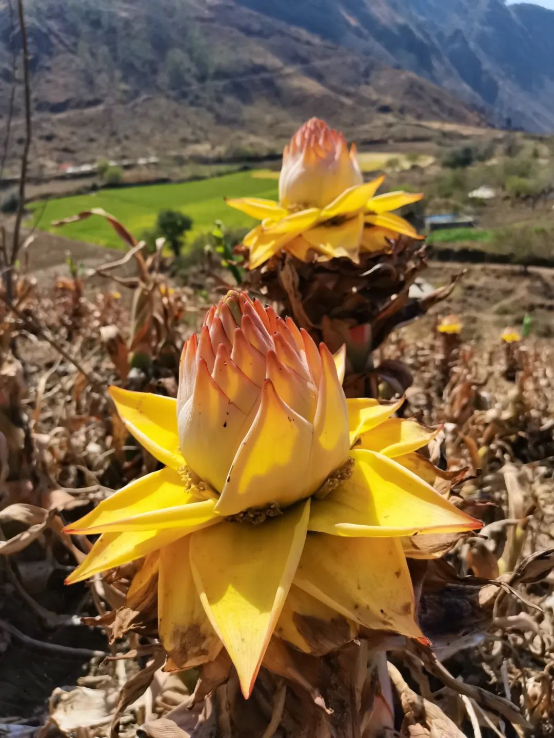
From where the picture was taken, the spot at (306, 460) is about 31.9 cm away.
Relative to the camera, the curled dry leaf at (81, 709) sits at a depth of 36.1 cm.
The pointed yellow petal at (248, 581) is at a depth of 31.2 cm.
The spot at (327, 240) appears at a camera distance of 40.1 cm.
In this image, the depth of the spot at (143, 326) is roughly 46.5 cm.
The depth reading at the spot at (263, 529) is 32.0 cm.
